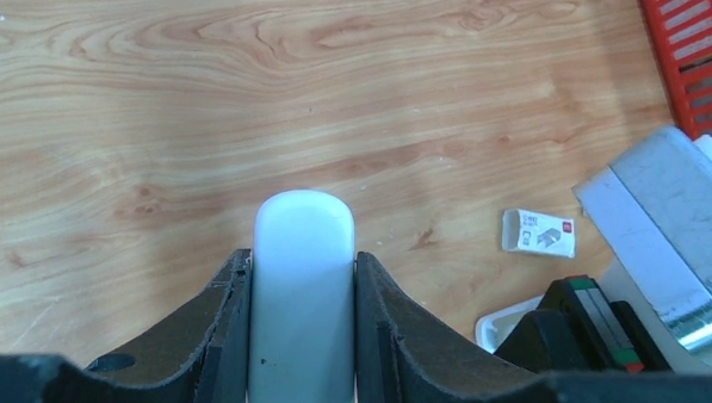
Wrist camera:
From where this photo was taken, how far away is the small white printed box at <538, 231>? Tell me briefly.
=> About 15.7 inches.
Say how much deeper pixel <649, 35> sits than pixel <206, 47>. Tell me briefly.
=> It's 7.2 inches deeper.
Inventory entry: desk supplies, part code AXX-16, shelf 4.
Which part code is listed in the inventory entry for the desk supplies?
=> The listed part code is AXX-16.
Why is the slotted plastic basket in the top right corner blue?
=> It's red, not blue.
The spot at <304, 302> is how far from the camera? Tell me briefly.
=> Depth: 4.9 inches.
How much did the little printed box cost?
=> The photo can't tell me what the box cost.
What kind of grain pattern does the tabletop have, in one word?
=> Wood
What distance is pixel <241, 219> from the camera at? Tell me briefly.
=> 12.7 inches from the camera.
